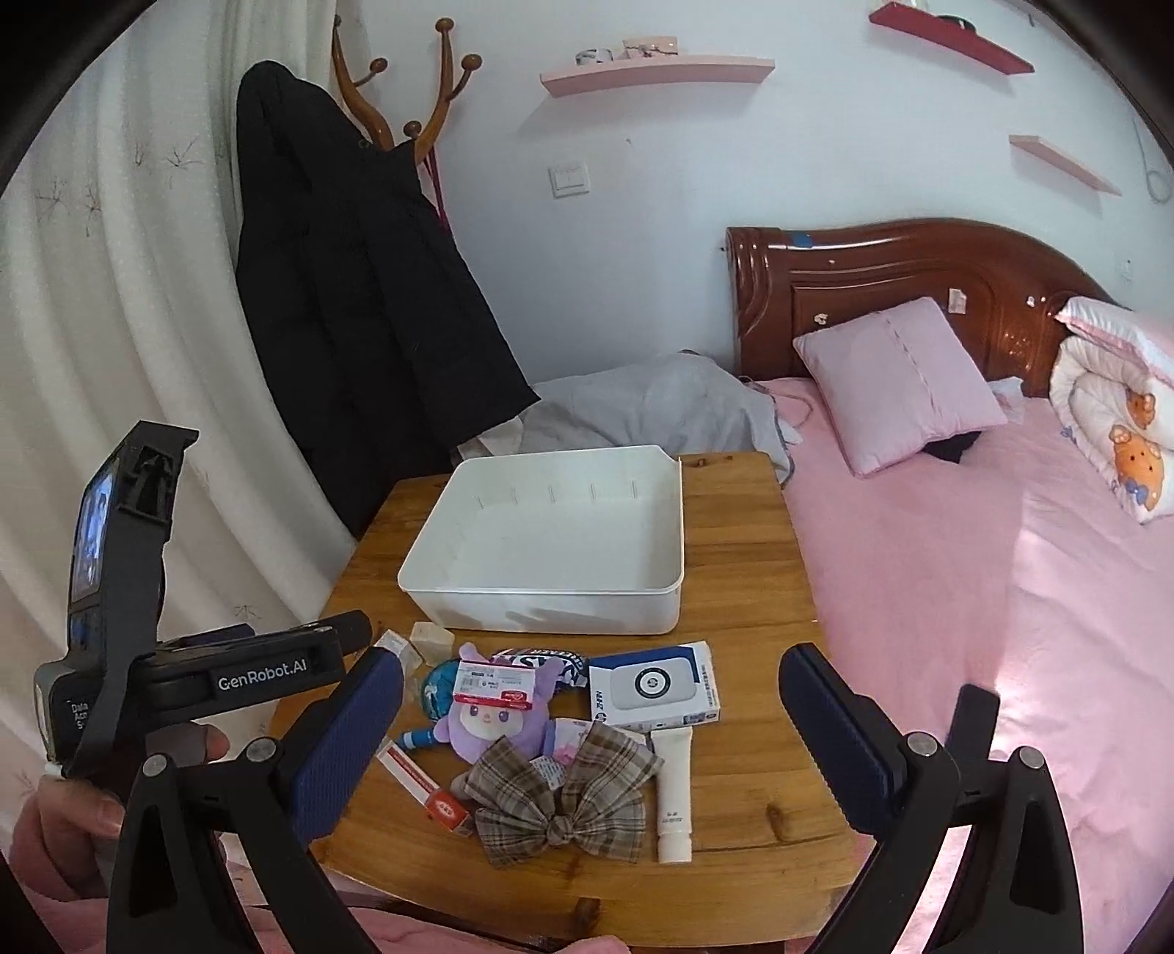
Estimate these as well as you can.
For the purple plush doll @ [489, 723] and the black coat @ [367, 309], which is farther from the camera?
black coat
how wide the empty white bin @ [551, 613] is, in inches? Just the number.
13.2
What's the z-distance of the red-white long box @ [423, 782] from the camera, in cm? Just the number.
36.3
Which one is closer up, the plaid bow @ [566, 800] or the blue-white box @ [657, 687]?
plaid bow
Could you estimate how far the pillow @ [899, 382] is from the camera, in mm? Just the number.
710
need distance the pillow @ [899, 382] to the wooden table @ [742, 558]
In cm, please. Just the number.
55.3
